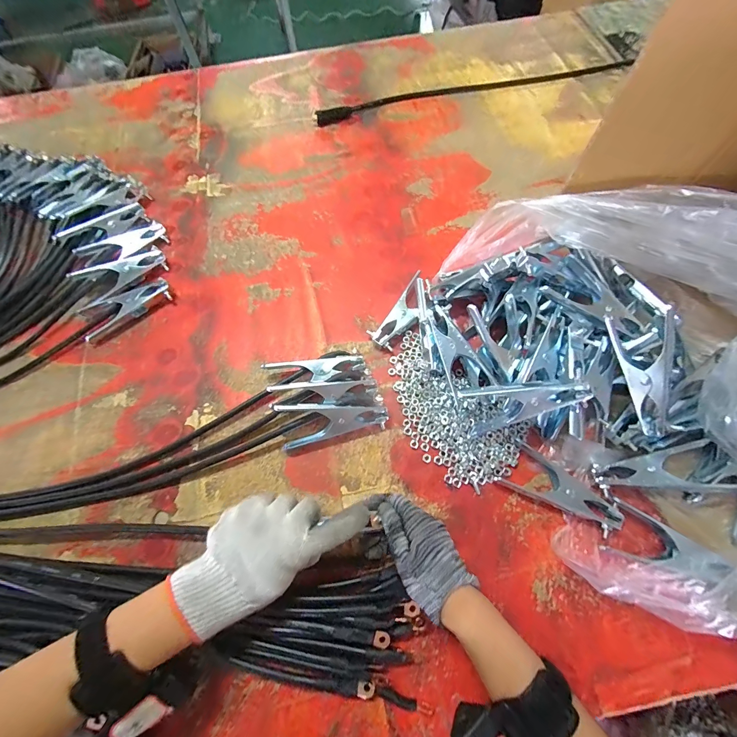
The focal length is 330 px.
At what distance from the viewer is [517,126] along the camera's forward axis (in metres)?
0.657

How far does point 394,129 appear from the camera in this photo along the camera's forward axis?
67.2 centimetres

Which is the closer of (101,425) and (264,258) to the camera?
(101,425)

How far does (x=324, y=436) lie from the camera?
0.421 metres

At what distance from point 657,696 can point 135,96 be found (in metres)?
1.331

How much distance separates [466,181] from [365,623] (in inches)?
26.68

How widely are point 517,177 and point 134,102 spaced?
2.839ft

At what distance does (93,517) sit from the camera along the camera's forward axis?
40.9 cm

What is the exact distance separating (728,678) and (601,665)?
0.384ft

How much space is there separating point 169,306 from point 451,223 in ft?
1.573

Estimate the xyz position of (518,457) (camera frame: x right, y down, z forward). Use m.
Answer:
(0.185, 0.109, 0.411)

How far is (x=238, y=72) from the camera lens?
0.780 meters

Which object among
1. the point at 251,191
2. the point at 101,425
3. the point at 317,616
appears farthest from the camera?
the point at 251,191

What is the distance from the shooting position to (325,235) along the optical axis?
22.59 inches

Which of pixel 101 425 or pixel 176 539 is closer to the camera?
pixel 176 539

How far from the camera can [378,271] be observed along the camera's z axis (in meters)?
0.541

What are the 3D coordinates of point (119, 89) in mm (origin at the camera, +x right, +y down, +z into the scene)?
(-588, -658, 789)

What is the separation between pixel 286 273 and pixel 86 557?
45.4 centimetres

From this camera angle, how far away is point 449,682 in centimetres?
33.4

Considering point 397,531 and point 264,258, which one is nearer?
point 397,531

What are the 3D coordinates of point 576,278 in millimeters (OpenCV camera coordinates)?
(269, -116, 434)

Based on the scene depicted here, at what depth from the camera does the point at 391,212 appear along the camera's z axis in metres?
0.580

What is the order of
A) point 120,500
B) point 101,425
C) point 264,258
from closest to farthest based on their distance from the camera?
point 120,500, point 101,425, point 264,258
